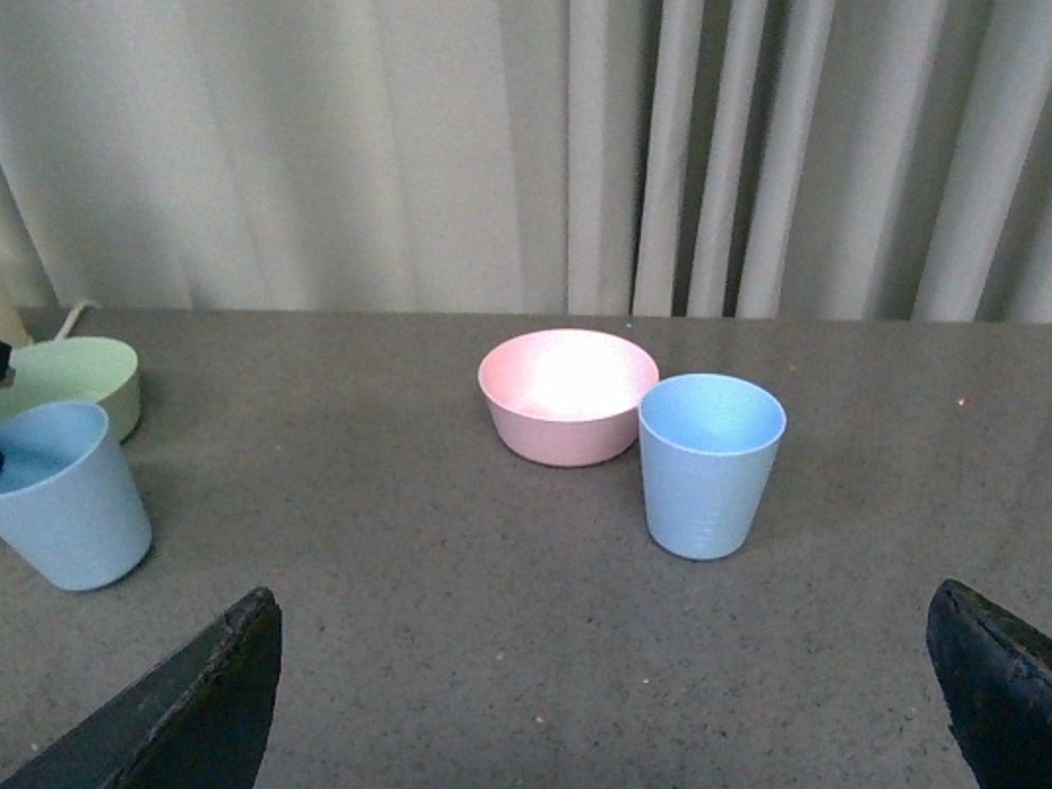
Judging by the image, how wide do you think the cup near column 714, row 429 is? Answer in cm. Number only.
6.4
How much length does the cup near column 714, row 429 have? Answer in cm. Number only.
10.3
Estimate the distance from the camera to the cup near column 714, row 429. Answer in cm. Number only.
45.1
